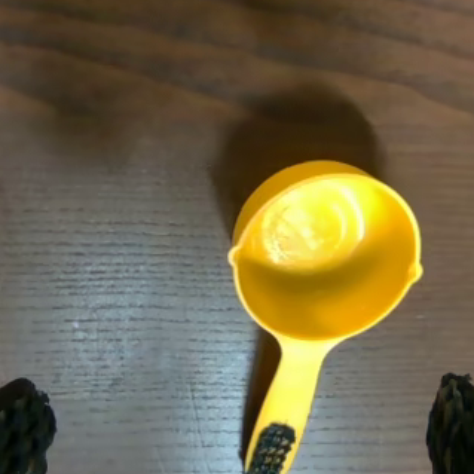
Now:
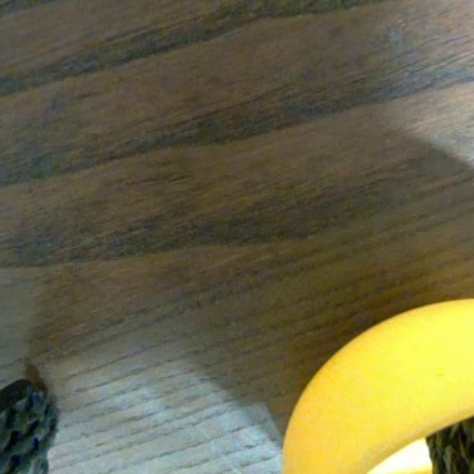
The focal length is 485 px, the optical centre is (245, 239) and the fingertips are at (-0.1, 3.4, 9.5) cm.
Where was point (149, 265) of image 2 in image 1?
[208, 103]
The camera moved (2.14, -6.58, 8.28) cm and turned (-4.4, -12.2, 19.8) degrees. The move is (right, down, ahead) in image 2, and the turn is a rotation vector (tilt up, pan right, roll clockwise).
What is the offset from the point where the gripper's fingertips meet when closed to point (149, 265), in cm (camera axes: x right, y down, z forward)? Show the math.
Match in image 1: (208, 103)
Lens distortion: small
Without the rotation = (208, 103) rotated by (4.4, 12.2, -19.8) degrees = (259, 66)
Disparity in y = 66 − 265 = -199 px
Pixels from centre = 66 − 239 = -173 px
Depth = (focal length × move down − pixels from centre × move ahead) / disparity = (485 × (-6.58) − (-173) × 8.28) / (-199) = (-3191.3 − (-1432.44)) / (-199) = -1758.86 / (-199) = 8.8 cm
Right of the camera = (x − centre x) × depth / focal length = (149 − 245) × 8.8 / 485 = -1.7 cm
Down from the camera = (y − centre y) × depth / focal length = (265 − 239) × 8.8 / 485 = 0.5 cm
From the fingertips = (right, down, depth) − fingertips = (-1.7, 0.5, 8.8) − (-0.1, 3.4, 9.5) = (-1.6, -2.9, -0.7) cm
Between the fingers? no
